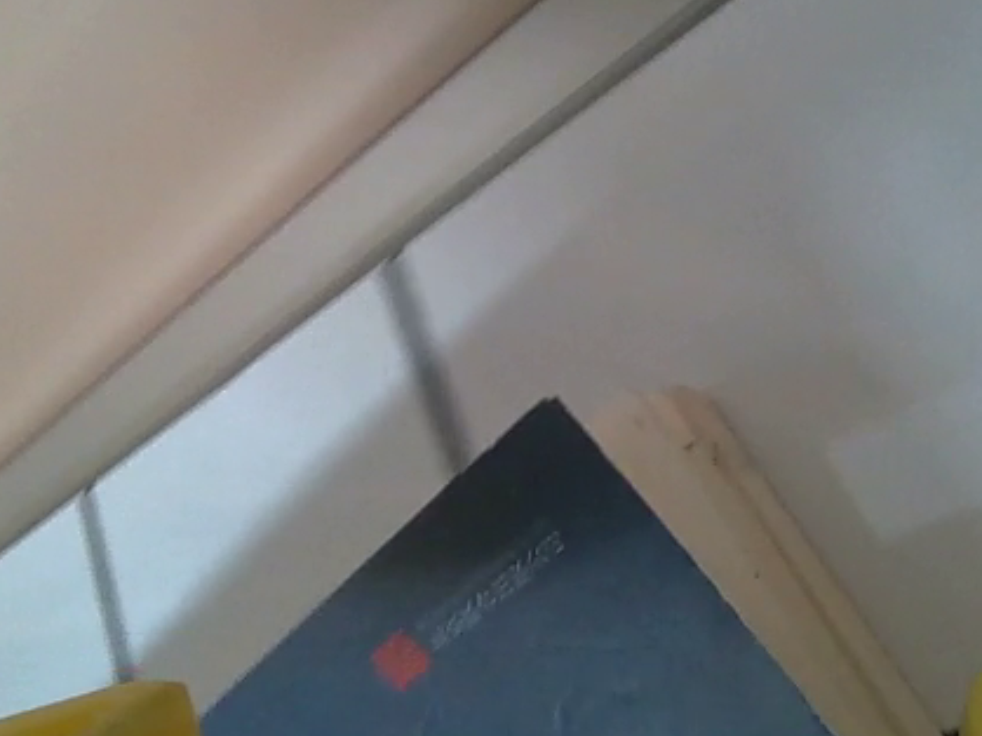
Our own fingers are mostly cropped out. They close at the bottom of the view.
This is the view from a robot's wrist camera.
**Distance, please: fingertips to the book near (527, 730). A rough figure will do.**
That's about 1 cm.

